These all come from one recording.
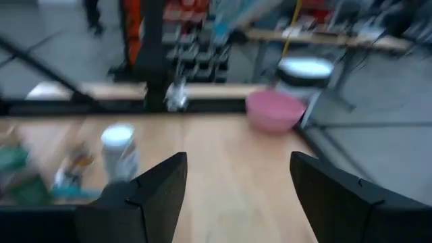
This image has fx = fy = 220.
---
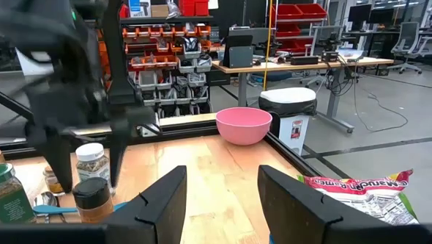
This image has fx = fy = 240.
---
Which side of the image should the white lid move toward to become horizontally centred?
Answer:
Right
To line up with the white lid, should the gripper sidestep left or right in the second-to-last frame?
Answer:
Left
